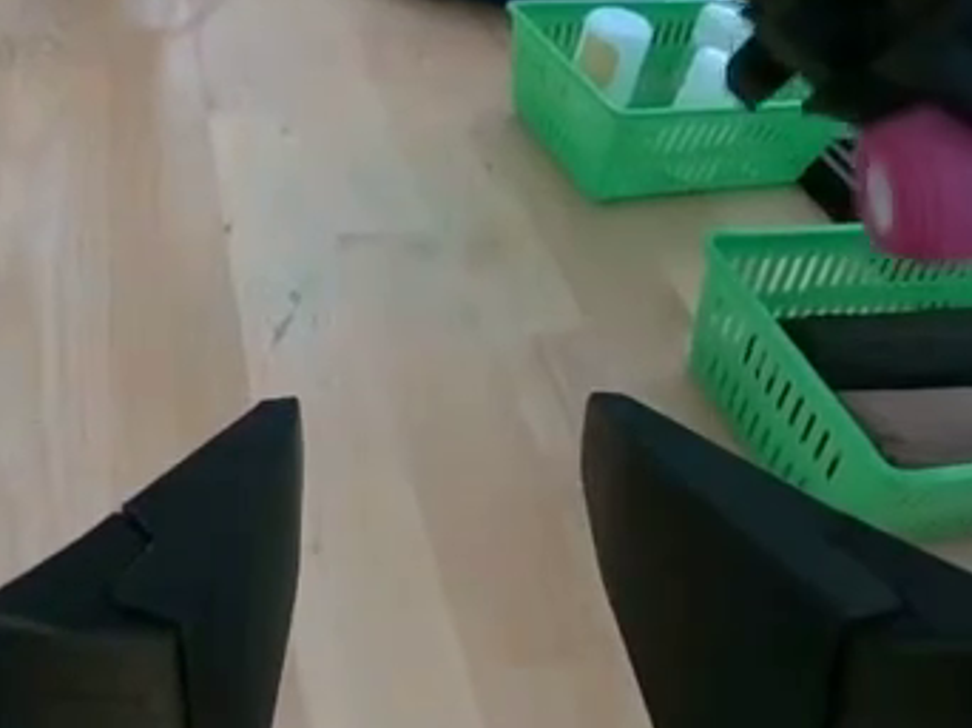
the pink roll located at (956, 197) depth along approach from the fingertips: 139 millimetres
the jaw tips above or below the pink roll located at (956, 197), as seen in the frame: Below
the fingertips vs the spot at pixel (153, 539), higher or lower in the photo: Higher
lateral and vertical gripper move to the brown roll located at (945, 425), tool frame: Right: 190 millimetres / down: 101 millimetres
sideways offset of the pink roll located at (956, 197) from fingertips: Right: 150 millimetres
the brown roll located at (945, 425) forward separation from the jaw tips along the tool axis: 175 millimetres
